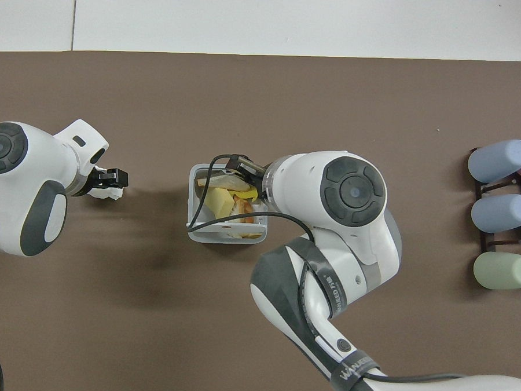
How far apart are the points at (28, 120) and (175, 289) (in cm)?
50.8
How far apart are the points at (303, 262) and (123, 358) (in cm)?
56.3
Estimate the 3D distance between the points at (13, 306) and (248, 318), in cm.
49.8
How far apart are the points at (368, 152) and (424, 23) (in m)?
0.356
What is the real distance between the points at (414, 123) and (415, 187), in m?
0.152
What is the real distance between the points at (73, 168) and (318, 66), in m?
0.609
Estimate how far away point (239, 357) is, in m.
0.840
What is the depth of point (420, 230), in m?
0.882
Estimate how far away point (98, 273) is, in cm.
85.8
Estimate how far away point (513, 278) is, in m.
0.749
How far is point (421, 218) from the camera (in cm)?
88.6
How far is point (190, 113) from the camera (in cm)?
91.4
